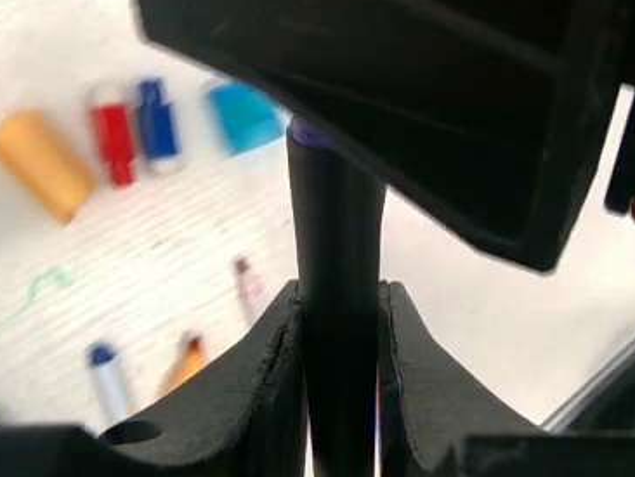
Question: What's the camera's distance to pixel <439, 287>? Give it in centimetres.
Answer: About 37 centimetres

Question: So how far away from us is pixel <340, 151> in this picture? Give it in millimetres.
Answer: About 87 millimetres

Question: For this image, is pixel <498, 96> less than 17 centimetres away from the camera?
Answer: Yes

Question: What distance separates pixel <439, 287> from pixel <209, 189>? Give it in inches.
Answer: About 6 inches

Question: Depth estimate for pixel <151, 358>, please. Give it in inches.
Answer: About 12 inches

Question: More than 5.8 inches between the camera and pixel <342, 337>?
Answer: No

